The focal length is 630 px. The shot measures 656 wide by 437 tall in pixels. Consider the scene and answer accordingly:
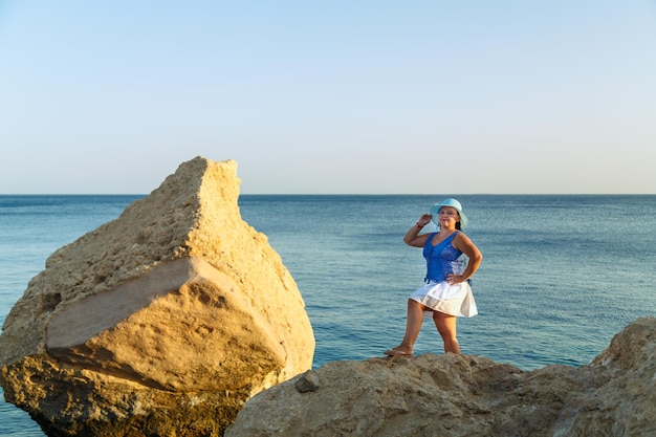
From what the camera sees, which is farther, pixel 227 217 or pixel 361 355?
pixel 361 355

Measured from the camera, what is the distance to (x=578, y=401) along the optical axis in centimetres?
321

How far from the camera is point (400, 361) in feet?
13.1

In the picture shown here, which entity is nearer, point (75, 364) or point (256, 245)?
point (75, 364)

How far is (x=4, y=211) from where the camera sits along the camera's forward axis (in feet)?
250

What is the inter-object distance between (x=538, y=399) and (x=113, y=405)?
11.0 ft

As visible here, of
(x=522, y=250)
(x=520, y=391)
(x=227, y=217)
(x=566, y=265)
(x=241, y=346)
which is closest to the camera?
(x=520, y=391)

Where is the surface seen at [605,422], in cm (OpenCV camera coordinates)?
(121, 89, 276)

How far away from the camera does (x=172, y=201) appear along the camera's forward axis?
5.88 meters

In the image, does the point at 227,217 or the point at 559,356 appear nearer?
the point at 227,217

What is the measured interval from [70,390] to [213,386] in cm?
116

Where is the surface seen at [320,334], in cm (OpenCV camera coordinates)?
(-13, 197, 1077)

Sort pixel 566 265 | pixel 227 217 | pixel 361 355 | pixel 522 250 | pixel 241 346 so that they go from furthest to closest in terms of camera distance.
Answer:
pixel 522 250 > pixel 566 265 > pixel 361 355 > pixel 227 217 > pixel 241 346

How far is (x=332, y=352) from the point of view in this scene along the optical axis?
970 centimetres

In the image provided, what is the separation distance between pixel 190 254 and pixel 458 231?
2.26 m

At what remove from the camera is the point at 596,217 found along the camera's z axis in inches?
2477

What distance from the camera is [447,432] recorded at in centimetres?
320

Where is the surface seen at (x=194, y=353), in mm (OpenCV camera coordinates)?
(-1039, 1051, 4934)

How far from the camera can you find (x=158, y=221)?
5539mm

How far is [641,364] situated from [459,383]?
1.09 m

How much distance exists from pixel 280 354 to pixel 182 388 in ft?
2.68

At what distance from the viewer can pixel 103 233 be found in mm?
6402

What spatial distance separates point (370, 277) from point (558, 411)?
1428 cm
